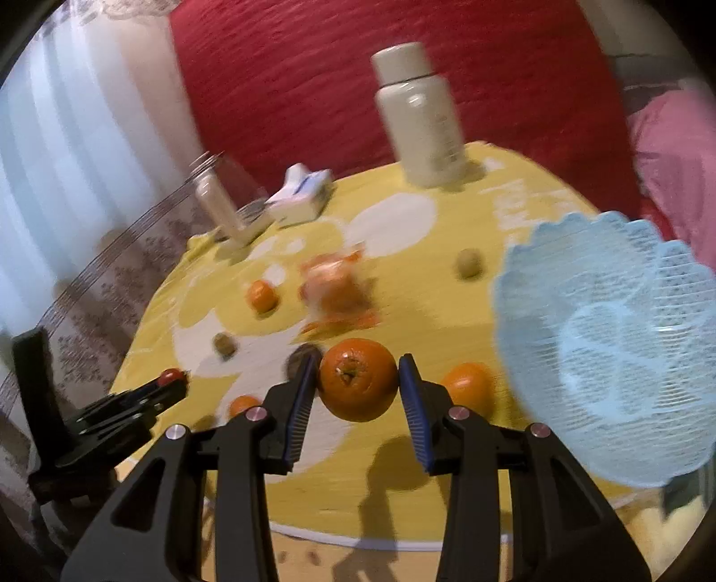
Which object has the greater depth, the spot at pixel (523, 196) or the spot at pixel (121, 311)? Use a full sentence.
Of the two, the spot at pixel (523, 196) and the spot at pixel (121, 311), the farther is the spot at pixel (121, 311).
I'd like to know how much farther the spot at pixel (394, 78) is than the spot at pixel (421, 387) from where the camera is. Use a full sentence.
The spot at pixel (394, 78) sits deeper in the scene than the spot at pixel (421, 387), by 22.6 centimetres.
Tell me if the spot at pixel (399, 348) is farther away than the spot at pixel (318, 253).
No.
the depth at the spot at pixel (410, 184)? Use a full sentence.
The spot at pixel (410, 184) lies at roughly 44.7 centimetres from the camera.
